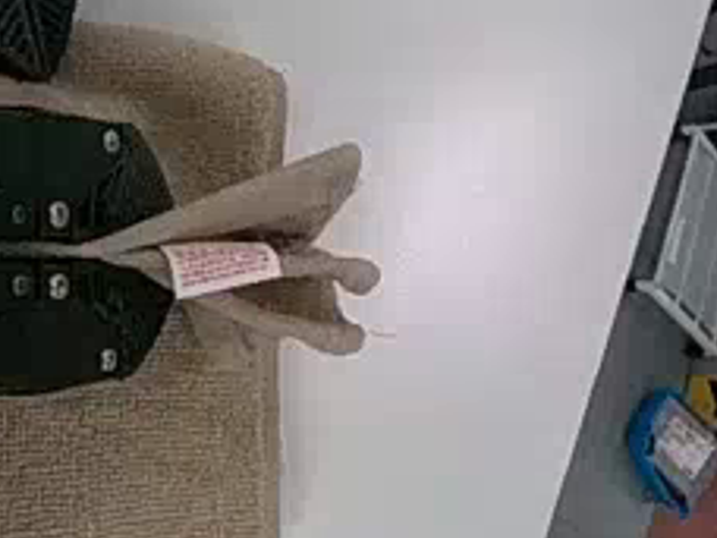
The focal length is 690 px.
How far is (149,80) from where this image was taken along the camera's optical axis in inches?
9.99

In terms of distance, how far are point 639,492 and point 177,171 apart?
193.0 cm

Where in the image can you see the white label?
(227, 269)

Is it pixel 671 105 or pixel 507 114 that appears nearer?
pixel 507 114

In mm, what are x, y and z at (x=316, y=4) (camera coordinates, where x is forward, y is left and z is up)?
(313, 19, 122)

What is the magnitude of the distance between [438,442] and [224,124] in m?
0.186

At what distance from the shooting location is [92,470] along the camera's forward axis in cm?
24.2

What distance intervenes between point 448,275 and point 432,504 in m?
0.114

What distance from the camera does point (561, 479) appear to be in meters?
0.392

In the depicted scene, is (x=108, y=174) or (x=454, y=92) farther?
(x=454, y=92)

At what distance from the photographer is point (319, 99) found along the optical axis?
1.024 feet

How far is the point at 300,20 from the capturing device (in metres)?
0.308

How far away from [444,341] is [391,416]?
4.8 centimetres

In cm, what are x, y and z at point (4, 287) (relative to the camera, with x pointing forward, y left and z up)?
(15.6, 7.8, -0.4)

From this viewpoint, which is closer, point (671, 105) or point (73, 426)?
point (73, 426)

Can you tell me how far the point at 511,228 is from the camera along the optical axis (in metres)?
0.377

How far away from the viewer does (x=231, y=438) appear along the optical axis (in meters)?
0.268

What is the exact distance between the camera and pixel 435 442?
1.118 ft
